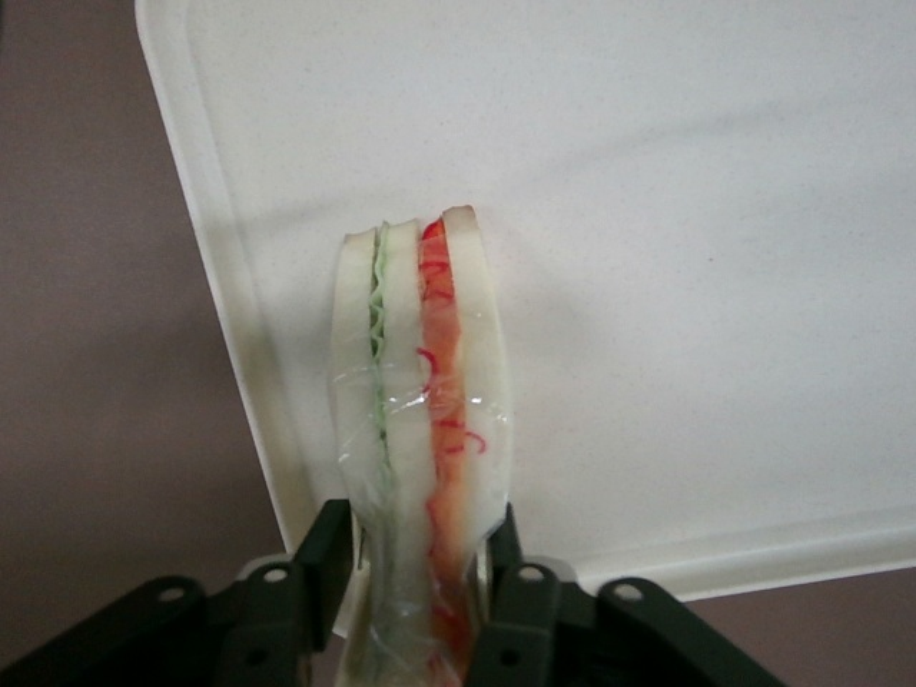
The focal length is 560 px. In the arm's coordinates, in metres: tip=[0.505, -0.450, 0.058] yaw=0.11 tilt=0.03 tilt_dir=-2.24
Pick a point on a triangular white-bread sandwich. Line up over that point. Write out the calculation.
Triangular white-bread sandwich: at (421, 401)
Spot straight below the gripper: (420, 528)
Offset right in the picture ~ 0.003 m
Offset up in the picture ~ 0.044 m
Picture right, in the arm's axes = (cos(yaw), sin(yaw)) = (cos(0.11), sin(0.11)) = (0.994, 0.110)
Picture up, in the arm's axes = (-sin(yaw), cos(yaw)) = (-0.110, 0.994)
Move = offset right * picture right + offset up * picture up = 0.003 * (0.994, 0.110) + 0.044 * (-0.110, 0.994) = (-0.002, 0.044) m
Target = tip + move = (0.505, -0.450) + (-0.002, 0.044) = (0.503, -0.406) m
Distance to move = sqrt((-0.002)**2 + 0.044**2) = 0.044 m
Already lined up (within 0.02 m)? 0.044 >= 0.02, so no
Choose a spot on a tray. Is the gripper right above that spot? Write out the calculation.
Tray: at (684, 175)
Spot straight below the gripper: (420, 528)
Offset right in the picture ~ 0.090 m
Offset up in the picture ~ 0.106 m
Picture right, in the arm's axes = (cos(yaw), sin(yaw)) = (cos(0.11), sin(0.11)) = (0.994, 0.110)
Picture up, in the arm's axes = (-sin(yaw), cos(yaw)) = (-0.110, 0.994)
Move = offset right * picture right + offset up * picture up = 0.090 * (0.994, 0.110) + 0.106 * (-0.110, 0.994) = (0.078, 0.115) m
Target = tip + move = (0.505, -0.450) + (0.078, 0.115) = (0.583, -0.335) m
Distance to move = sqrt(0.078**2 + 0.115**2) = 0.139 m
Lined up (within 0.02 m)? 0.139 >= 0.02, so no
